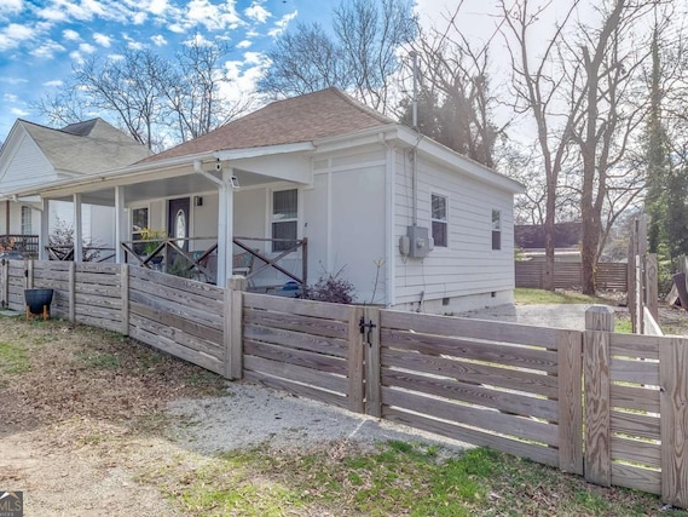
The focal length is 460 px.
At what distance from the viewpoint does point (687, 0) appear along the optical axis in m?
14.3

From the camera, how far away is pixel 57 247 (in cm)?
1107

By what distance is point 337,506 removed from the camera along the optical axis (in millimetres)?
2535

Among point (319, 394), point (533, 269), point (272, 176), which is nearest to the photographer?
point (319, 394)

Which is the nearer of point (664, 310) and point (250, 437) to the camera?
point (250, 437)

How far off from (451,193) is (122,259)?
7.16m

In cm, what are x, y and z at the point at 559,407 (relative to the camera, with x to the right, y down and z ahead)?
(138, 95, 297)

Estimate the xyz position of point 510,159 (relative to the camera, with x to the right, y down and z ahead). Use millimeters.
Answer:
(7908, -4704, 21929)

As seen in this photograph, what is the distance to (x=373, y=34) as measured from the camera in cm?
2280

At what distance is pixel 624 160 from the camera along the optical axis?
17845 mm

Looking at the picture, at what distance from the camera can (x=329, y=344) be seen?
4107 millimetres

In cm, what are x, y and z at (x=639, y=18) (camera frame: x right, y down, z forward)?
(1005, -816, 1586)

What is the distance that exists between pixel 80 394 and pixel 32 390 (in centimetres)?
52

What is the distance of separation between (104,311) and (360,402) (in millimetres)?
4914

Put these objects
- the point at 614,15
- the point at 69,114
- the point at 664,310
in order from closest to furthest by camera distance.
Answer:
the point at 664,310 → the point at 614,15 → the point at 69,114

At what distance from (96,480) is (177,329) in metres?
2.99

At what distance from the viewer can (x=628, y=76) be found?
1656 centimetres

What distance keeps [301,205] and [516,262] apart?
46.4 feet

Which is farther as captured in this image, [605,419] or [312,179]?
[312,179]

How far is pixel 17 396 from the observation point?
4350mm

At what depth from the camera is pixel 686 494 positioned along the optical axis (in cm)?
258

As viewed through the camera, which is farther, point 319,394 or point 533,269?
point 533,269

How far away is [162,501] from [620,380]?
2.74m
